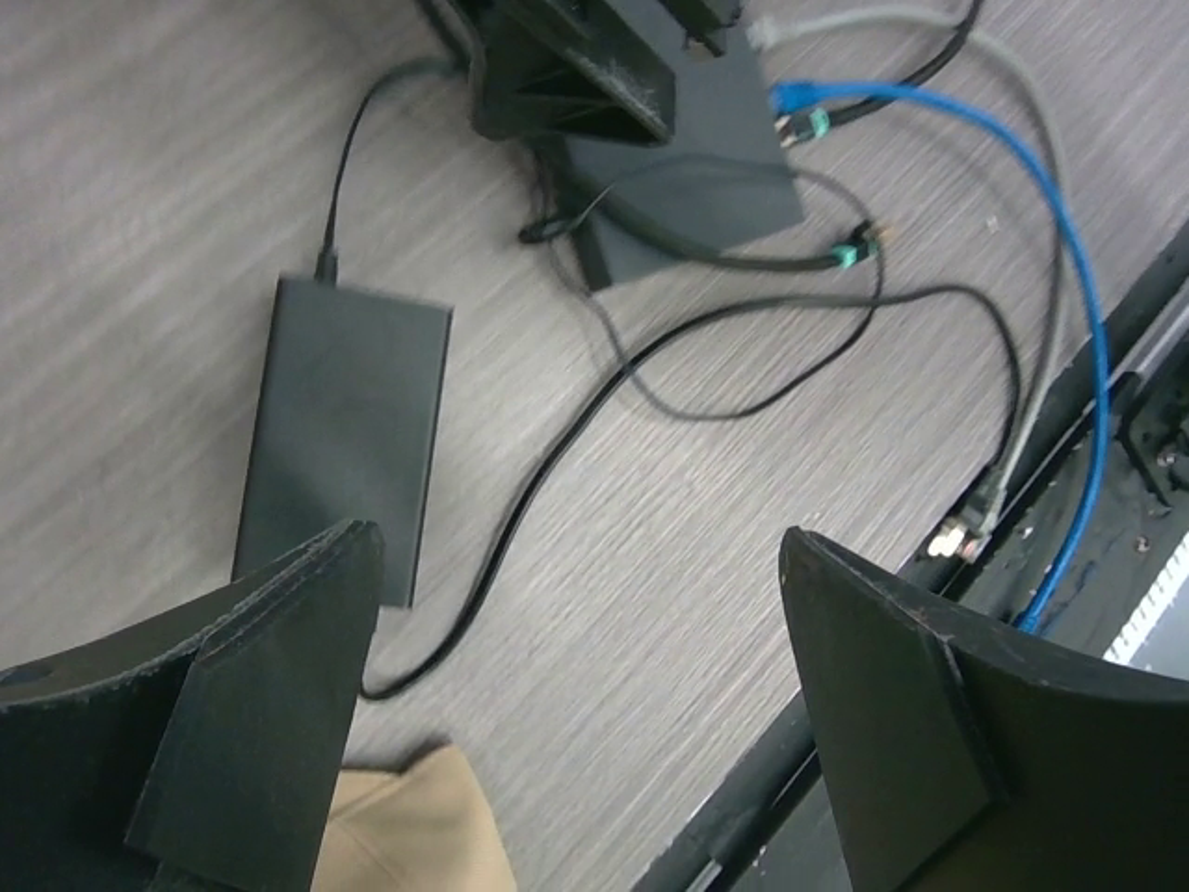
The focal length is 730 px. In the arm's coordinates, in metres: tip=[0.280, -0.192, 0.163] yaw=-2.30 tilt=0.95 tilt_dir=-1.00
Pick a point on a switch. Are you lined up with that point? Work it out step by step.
Switch: pixel (697, 170)
Where the gripper would land if lowered vertically: (450, 503)
Offset right in the image ≈ 0.096 m
Offset up in the image ≈ 0.138 m
Image right, in the arm's axes = (cos(yaw), sin(yaw)) = (cos(-2.30), sin(-2.30)) = (-0.666, -0.746)
Image up, in the arm's axes = (-sin(yaw), cos(yaw)) = (0.746, -0.666)
Move = offset right * image right + offset up * image up = 0.096 * (-0.666, -0.746) + 0.138 * (0.746, -0.666) = (0.039, -0.164) m
Goal = tip + move = (0.280, -0.192) + (0.039, -0.164) = (0.319, -0.356) m
Length of the move = sqrt(0.039^2 + (-0.164)^2) = 0.169 m
Lined up (within 0.02 m)? 0.169 >= 0.02, so no
